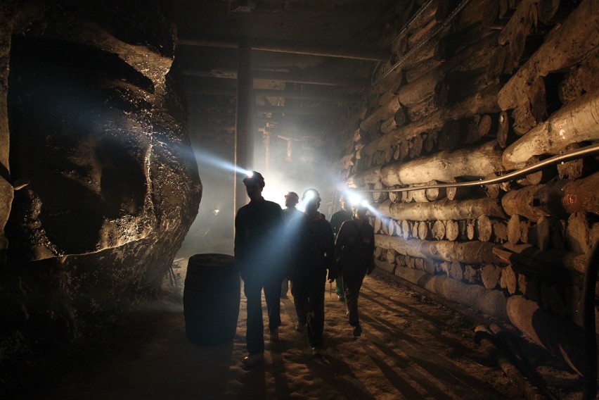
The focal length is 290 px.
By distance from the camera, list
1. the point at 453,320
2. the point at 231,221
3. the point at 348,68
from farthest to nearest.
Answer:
the point at 231,221 → the point at 348,68 → the point at 453,320

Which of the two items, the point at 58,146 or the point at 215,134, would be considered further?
the point at 215,134

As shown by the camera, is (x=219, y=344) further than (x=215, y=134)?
No

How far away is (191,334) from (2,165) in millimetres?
2689

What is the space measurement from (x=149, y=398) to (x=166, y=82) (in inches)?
194

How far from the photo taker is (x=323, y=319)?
367 cm

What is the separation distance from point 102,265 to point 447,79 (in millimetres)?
6375

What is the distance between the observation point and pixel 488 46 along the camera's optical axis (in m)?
4.88

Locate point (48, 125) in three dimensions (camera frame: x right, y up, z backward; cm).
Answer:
(-263, 78, -305)

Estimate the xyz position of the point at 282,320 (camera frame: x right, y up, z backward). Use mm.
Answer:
(-273, -1979, -4812)

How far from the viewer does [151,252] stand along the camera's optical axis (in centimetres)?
465

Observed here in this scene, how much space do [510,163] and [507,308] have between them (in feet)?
6.55

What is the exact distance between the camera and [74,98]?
3283mm

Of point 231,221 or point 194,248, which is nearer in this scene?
point 194,248

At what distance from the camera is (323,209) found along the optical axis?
1484 cm

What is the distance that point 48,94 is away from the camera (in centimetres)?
312

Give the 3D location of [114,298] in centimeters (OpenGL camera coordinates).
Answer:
(-250, -132, -394)

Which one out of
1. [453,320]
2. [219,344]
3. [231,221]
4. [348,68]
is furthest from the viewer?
[231,221]

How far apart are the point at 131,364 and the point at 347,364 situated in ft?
8.12

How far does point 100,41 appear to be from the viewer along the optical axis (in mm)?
3447

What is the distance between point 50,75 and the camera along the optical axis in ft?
10.4

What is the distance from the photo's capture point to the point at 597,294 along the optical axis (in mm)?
2721

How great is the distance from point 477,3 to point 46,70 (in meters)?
6.29
